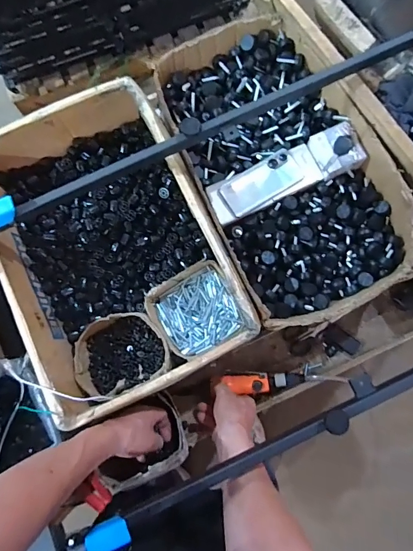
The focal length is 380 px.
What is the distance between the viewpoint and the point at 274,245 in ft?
2.413

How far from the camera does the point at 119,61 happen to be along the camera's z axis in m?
1.504

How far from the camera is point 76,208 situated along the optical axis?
2.496 feet

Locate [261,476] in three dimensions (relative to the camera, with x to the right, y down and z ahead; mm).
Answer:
(78, 282, 553)

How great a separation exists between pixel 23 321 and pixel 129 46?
1356 mm

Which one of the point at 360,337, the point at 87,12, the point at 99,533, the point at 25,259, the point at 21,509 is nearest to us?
the point at 21,509

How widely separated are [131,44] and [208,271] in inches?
49.65

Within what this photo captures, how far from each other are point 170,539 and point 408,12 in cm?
103.4

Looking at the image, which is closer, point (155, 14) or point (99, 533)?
point (99, 533)

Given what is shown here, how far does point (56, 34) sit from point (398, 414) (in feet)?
6.206

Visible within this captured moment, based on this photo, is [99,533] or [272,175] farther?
[272,175]

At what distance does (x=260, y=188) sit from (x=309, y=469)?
1.323 meters

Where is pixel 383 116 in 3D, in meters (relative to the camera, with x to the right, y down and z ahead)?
(0.315, -0.283, 0.651)

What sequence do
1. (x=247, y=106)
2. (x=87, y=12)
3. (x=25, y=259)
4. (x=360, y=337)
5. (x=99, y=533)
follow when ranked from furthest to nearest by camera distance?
(x=87, y=12) → (x=360, y=337) → (x=25, y=259) → (x=247, y=106) → (x=99, y=533)

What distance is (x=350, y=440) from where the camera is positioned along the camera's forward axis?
1.488 metres

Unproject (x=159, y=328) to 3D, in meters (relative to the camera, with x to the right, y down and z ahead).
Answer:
(-0.087, 0.096, 0.712)

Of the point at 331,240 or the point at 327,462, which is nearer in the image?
the point at 331,240

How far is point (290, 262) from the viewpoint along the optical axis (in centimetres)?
72.6

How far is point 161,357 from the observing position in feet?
2.306

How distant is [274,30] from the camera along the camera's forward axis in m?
0.747

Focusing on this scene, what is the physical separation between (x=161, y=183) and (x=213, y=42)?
317 mm

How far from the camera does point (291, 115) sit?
783 millimetres

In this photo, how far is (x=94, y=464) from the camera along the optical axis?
0.556m
